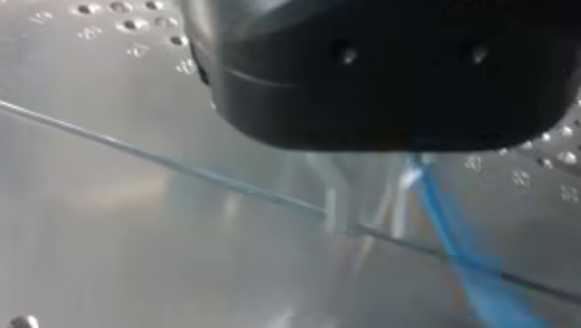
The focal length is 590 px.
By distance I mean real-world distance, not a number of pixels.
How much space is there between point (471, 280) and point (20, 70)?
6.72 inches

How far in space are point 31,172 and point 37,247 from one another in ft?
0.096

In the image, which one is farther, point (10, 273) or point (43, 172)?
point (43, 172)

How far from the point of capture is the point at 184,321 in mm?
153

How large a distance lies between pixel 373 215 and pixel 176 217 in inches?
2.53

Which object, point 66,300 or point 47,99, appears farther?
point 47,99

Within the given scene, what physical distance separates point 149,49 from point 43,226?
0.323ft

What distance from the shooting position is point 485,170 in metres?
0.226

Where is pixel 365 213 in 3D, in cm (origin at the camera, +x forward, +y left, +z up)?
(19.6, -2.5, -1.7)

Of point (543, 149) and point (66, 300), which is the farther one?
point (543, 149)

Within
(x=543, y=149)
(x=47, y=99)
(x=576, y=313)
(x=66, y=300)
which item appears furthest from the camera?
(x=543, y=149)

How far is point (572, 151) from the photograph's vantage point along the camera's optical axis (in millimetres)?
248

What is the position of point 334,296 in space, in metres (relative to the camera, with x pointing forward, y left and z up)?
(0.168, -0.013, -0.038)

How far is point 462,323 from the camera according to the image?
169 mm

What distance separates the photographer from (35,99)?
8.09 inches

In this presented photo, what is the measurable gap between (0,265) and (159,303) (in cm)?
4.1

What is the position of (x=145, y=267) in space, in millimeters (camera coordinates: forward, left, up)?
(163, 40, -28)

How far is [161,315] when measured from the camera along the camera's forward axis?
0.153 m

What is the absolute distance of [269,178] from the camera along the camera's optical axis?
0.199 m

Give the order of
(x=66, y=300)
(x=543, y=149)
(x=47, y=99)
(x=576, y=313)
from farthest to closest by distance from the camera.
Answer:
(x=543, y=149) → (x=47, y=99) → (x=576, y=313) → (x=66, y=300)

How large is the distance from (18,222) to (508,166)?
175 mm

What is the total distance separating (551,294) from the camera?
184mm

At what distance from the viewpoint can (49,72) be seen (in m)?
0.218
